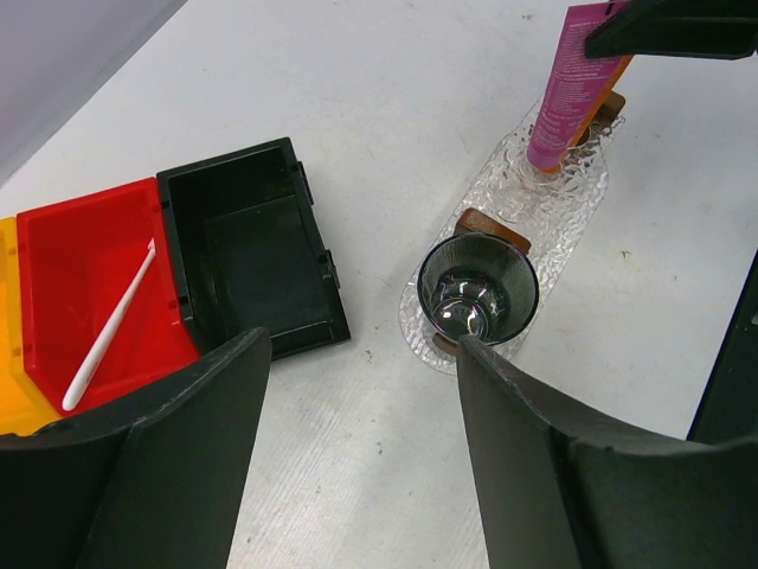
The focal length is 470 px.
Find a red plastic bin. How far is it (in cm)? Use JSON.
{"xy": [83, 248], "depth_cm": 43.6}
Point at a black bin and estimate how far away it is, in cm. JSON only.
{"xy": [254, 266], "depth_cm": 45.1}
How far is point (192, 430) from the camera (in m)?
0.09
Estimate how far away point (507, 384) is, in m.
0.10
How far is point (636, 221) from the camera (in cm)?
45.6
